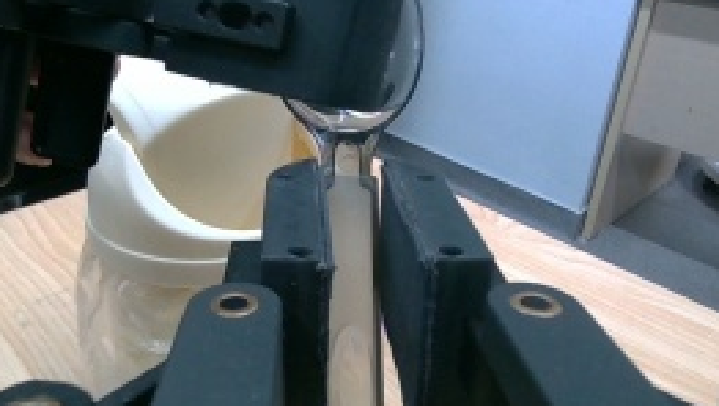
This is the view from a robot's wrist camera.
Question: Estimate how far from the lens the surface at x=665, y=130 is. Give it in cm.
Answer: 146.9

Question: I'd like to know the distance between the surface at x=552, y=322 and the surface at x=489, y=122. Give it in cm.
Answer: 174.4

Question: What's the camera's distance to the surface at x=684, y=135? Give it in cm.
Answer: 144.3

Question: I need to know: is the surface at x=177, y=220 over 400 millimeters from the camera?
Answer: no

